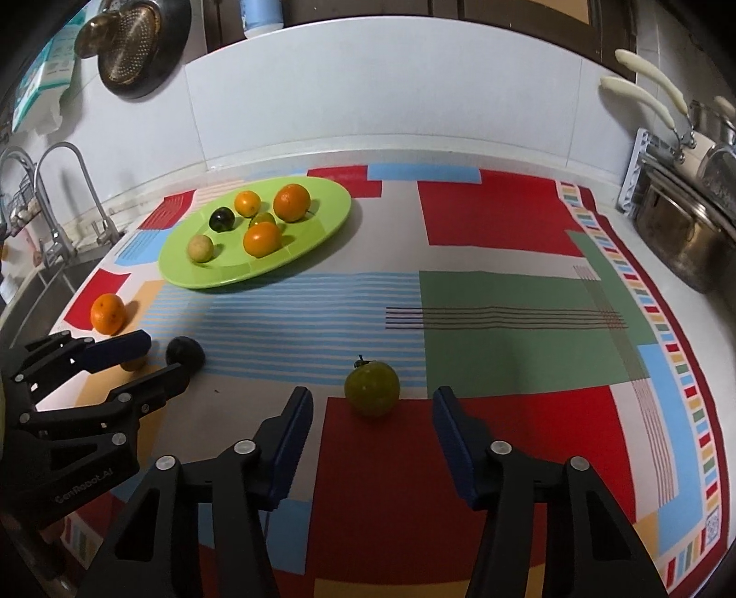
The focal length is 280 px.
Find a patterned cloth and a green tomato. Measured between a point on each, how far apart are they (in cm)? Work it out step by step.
Patterned cloth: at (506, 221), depth ≈ 27.4 cm
Green tomato: at (371, 388), depth ≈ 13.1 cm
Difference in the image plane ≈ 20.2 cm
Depth difference = 27.4 - 13.1 = 14.3 cm
Total distance = √(difference in the image plane² + depth difference²) = √(20.2² + 14.3²) = 24.7 cm
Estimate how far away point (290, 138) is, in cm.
34.1
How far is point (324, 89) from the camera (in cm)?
28.5
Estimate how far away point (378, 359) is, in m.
0.168
